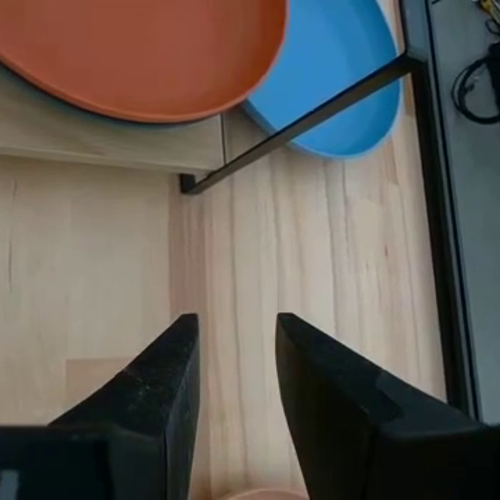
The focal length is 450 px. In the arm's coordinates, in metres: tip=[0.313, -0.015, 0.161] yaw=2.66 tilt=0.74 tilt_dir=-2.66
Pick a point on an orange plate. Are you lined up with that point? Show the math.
Orange plate: at (154, 61)
Spot straight below the gripper: (79, 345)
Gap right in the image ≈ 0.014 m
Gap up in the image ≈ 0.145 m
Image right, in the arm's axes = (cos(yaw), sin(yaw)) = (cos(2.66), sin(2.66)) = (-0.886, 0.463)
Image up, in the arm's axes = (-sin(yaw), cos(yaw)) = (-0.463, -0.886)
Move = gap right · image right + gap up · image up = 0.014 · (-0.886, 0.463) + 0.145 · (-0.463, -0.886) = (-0.080, -0.122) m
Target = tip + move = (0.313, -0.015) + (-0.080, -0.122) = (0.233, -0.137) m
Distance to move = √((-0.080)² + (-0.122)²) = 0.146 m
Lined up (within 0.02 m)? 0.146 ≥ 0.02, so no
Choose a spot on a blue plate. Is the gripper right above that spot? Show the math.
Blue plate: at (339, 46)
Spot straight below the gripper: (79, 345)
Gap right in the image ≈ 0.211 m
Gap up in the image ≈ 0.264 m
Image right, in the arm's axes = (cos(yaw), sin(yaw)) = (cos(2.66), sin(2.66)) = (-0.886, 0.463)
Image up, in the arm's axes = (-sin(yaw), cos(yaw)) = (-0.463, -0.886)
Move = gap right · image right + gap up · image up = 0.211 · (-0.886, 0.463) + 0.264 · (-0.463, -0.886) = (-0.309, -0.136) m
Target = tip + move = (0.313, -0.015) + (-0.309, -0.136) = (0.004, -0.151) m
Distance to move = √((-0.309)² + (-0.136)²) = 0.338 m
Lined up (within 0.02 m)? 0.338 ≥ 0.02, so no
